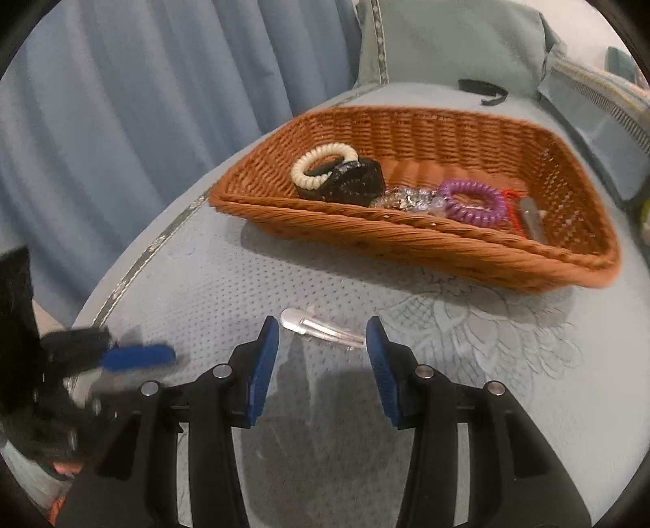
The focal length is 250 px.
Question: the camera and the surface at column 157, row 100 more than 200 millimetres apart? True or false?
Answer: true

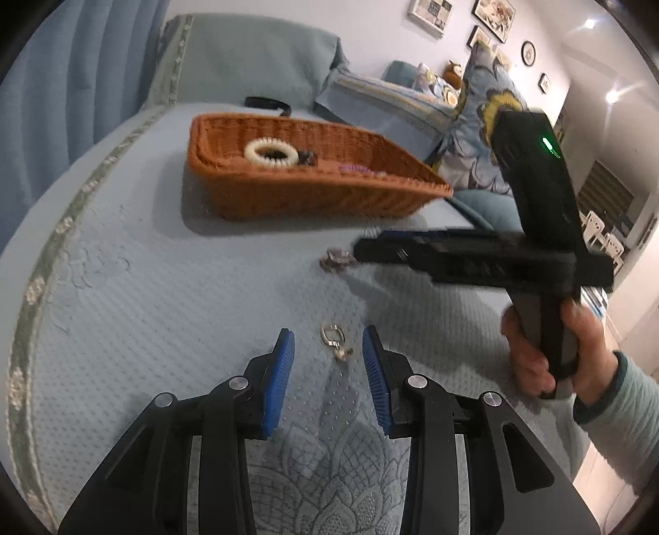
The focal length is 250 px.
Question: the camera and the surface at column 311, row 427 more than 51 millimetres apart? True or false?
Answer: true

